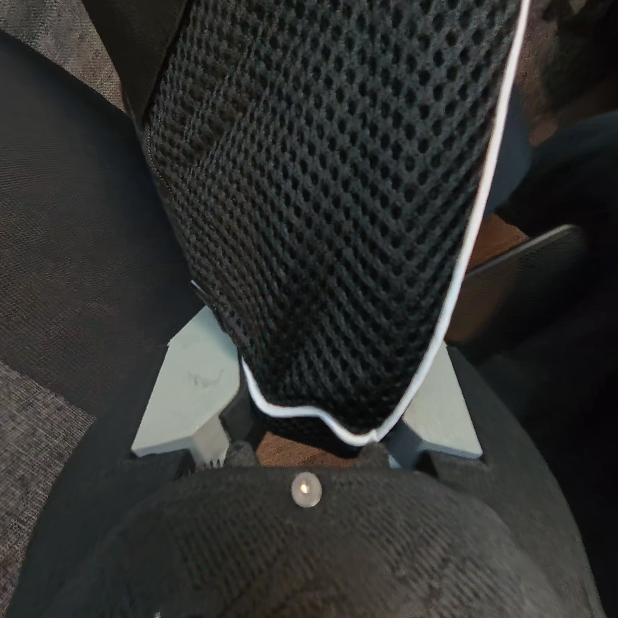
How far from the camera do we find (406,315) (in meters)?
0.059

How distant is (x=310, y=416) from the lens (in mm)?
75

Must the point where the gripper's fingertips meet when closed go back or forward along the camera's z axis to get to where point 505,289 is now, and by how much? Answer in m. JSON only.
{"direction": "forward", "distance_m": 0.096}

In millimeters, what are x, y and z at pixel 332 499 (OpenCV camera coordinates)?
(4, 36, 49)

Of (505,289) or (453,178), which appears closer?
(453,178)

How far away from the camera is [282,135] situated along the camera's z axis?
65 millimetres

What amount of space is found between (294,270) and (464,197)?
0.133 feet

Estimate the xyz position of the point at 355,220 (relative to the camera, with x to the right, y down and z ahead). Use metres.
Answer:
(0.011, -0.020, 0.060)

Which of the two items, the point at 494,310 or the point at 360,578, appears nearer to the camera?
the point at 360,578

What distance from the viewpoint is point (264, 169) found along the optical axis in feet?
0.227

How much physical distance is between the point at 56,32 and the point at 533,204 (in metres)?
1.209

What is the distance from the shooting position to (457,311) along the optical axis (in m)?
0.260

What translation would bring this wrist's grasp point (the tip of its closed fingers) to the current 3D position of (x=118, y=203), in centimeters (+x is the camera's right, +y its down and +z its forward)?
(-12.0, -5.1, 1.1)

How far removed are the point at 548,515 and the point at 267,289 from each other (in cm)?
7.7

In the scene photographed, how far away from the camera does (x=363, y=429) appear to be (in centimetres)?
6.9

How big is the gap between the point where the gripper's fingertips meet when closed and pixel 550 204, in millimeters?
358

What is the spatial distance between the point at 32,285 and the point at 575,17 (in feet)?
3.752

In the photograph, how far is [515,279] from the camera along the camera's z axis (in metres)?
0.243

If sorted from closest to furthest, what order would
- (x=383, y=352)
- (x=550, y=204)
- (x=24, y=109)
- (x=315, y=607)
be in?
1. (x=315, y=607)
2. (x=383, y=352)
3. (x=24, y=109)
4. (x=550, y=204)

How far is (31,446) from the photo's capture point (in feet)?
0.423

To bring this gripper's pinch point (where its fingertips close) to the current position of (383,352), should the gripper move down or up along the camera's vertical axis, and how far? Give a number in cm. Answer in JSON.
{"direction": "down", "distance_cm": 2.5}

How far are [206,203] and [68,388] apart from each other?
5.10 inches

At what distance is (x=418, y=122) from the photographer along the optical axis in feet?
0.170

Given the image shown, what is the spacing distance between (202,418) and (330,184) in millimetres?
66

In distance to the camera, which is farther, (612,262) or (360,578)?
(612,262)

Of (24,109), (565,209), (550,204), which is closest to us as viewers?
(24,109)

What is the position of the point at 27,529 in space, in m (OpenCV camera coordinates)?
(-0.129, 0.101, 0.119)
